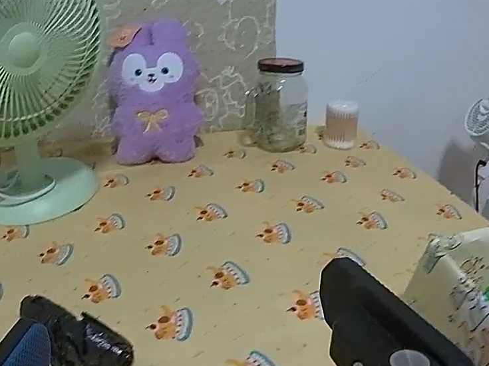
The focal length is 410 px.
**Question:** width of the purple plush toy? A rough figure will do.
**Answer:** 5 inches

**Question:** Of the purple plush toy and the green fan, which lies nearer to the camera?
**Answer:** The green fan

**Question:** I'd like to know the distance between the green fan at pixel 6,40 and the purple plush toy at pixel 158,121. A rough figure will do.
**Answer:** 11 inches

